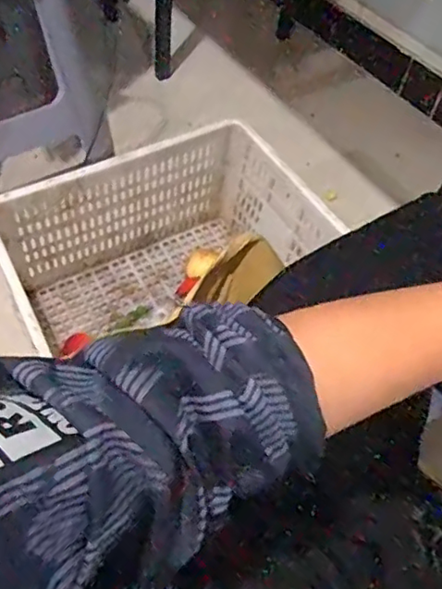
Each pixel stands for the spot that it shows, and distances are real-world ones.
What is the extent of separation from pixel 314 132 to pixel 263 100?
0.164 metres

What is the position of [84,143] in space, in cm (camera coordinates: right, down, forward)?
(-28.5, -31.7, 114.9)

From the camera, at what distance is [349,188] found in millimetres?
1291

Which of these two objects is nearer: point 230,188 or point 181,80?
point 230,188

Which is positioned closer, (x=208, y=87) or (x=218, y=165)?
(x=218, y=165)

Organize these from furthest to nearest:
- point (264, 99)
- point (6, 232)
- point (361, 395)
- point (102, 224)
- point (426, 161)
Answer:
point (264, 99), point (426, 161), point (102, 224), point (6, 232), point (361, 395)

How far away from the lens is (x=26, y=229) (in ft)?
2.885

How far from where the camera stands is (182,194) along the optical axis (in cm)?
103.0

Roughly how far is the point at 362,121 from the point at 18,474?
1300 mm

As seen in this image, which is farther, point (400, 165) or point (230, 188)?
point (400, 165)

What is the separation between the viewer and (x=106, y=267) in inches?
41.51

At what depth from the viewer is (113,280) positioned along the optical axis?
107.5 cm

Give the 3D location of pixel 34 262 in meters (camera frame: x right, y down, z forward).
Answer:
(-0.317, -0.056, 0.942)

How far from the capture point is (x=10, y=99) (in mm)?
971

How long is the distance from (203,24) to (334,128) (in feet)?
1.507

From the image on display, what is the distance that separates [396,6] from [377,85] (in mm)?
215

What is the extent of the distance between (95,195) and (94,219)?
0.050 metres

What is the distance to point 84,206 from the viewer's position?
0.915 metres

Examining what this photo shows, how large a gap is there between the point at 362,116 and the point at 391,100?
7.1 centimetres

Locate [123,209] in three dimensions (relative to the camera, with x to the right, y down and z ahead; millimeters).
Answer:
(-169, -148, 966)

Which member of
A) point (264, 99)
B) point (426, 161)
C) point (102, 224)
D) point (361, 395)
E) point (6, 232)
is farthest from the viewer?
point (264, 99)

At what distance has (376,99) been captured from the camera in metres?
1.329

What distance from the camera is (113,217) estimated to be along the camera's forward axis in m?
0.965
